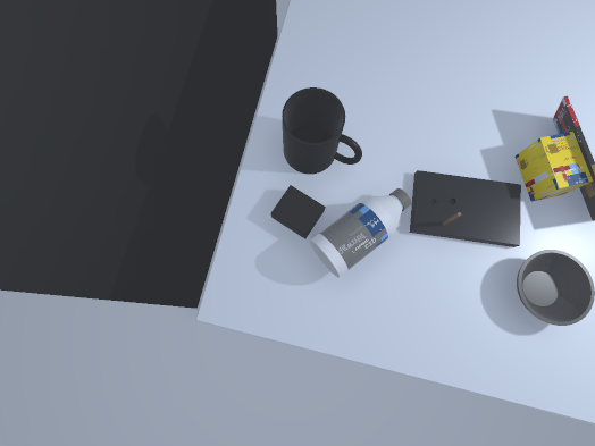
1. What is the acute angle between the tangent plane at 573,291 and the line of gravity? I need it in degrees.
~35 degrees
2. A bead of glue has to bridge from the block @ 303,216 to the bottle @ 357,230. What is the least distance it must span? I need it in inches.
~0.4 in
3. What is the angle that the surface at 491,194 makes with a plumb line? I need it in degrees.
~90 degrees
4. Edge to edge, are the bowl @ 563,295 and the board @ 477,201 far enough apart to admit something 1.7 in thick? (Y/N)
N
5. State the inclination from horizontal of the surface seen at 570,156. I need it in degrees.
~0 degrees
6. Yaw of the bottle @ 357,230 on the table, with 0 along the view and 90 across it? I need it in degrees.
~48 degrees
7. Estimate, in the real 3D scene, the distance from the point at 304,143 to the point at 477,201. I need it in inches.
~10.6 in
